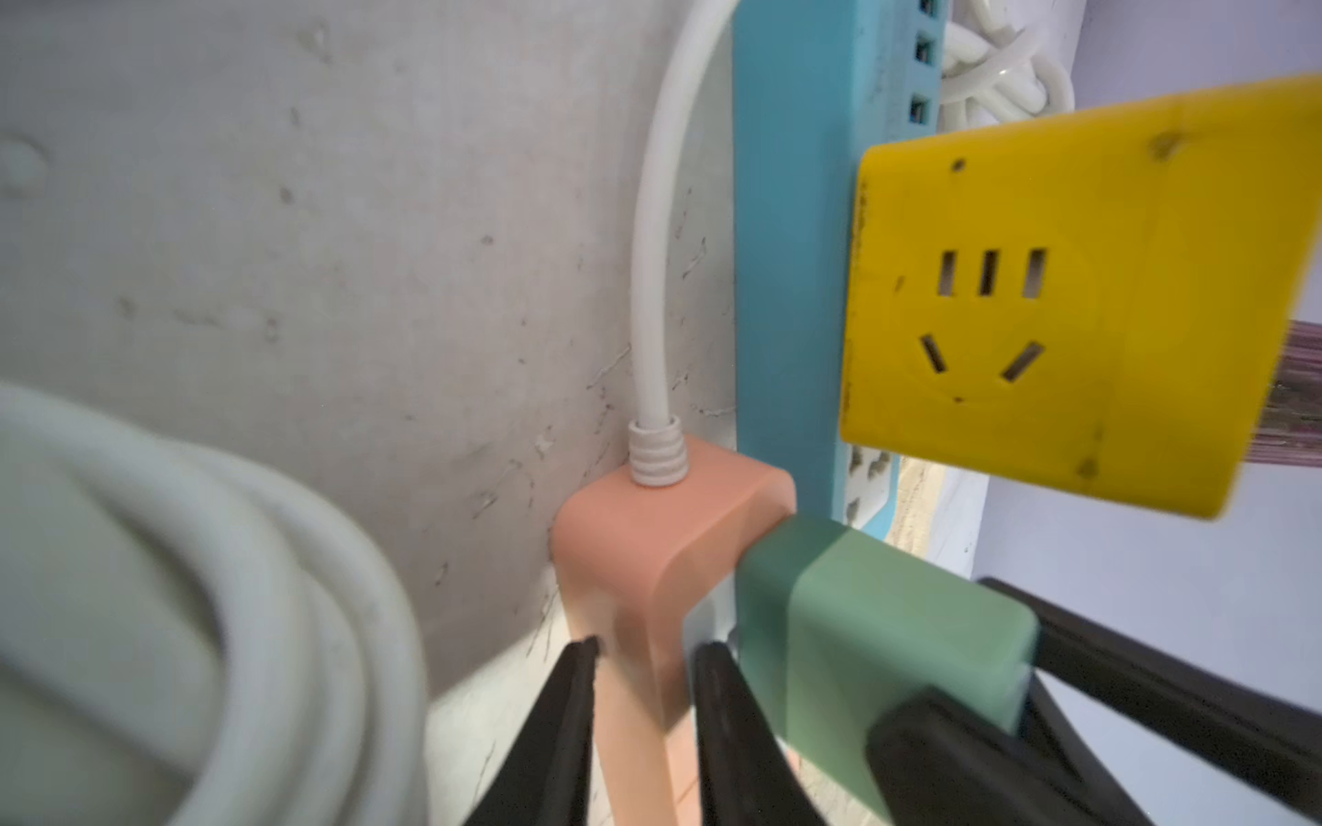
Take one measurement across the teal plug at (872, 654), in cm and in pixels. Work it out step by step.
Real size: about 4.4 cm
Endpoints: (821, 770), (916, 558)
Size in the image = sqrt((916 - 821)^2 + (770 - 558)^2) = 232 px
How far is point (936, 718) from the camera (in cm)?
6.5
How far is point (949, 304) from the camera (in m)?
0.09
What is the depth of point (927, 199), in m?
0.09
